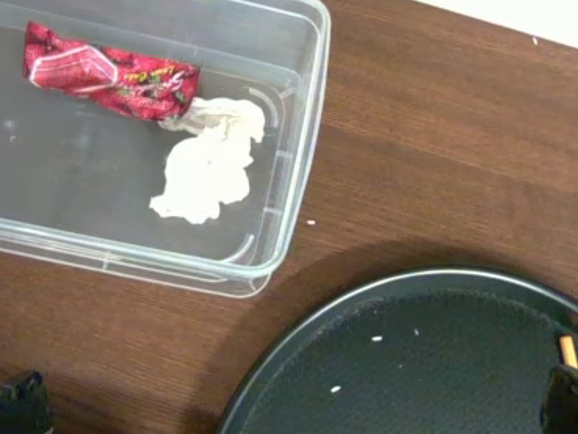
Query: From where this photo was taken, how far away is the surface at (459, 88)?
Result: 44.5cm
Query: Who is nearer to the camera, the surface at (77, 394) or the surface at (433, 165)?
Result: the surface at (77, 394)
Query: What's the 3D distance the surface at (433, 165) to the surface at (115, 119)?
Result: 25.8cm
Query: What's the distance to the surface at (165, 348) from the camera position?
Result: 35.7cm
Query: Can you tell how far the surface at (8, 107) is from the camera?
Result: 39.4cm
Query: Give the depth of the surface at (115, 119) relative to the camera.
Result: 39.8cm
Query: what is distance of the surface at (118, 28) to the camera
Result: 40.8cm
